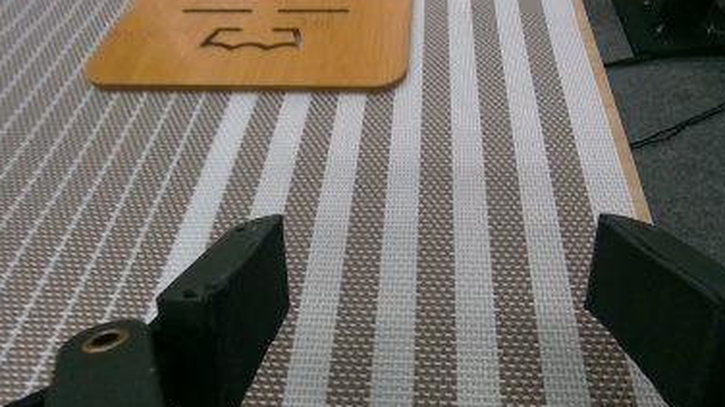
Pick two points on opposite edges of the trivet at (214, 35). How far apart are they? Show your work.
True size ≈ 13.9 cm
Endpoints: (108, 35), (407, 35)
Size in pixels = 407 − 108 = 299 px
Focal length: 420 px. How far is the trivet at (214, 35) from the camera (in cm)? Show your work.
Distance from the camera = focal length × true size / size in pixels = 420 × 13.9 / 299 = 19.5 cm
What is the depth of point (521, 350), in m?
0.114
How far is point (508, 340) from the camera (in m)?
0.116
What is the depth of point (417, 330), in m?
0.118
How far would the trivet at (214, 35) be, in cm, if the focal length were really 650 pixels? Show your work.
Distance from the camera = focal length × true size / size in pixels = 650 × 13.9 / 299 = 30.2 cm
